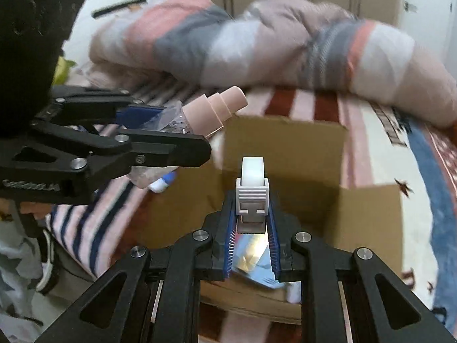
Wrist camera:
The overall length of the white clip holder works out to 4 cm.
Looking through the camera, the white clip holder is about 10 cm away.
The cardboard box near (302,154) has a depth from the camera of 23 cm.
